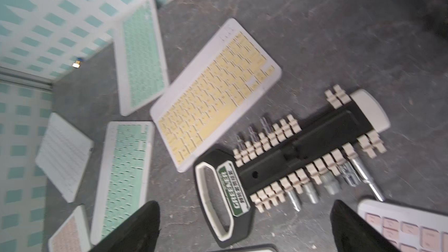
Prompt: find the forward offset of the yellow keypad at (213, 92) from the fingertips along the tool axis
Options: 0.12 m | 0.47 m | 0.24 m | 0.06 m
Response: 0.24 m

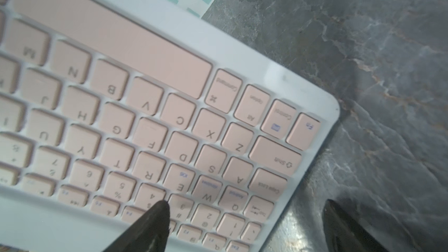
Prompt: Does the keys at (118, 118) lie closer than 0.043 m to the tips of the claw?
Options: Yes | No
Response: No

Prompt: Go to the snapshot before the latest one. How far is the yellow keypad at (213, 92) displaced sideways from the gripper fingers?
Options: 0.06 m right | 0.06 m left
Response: 0.06 m left

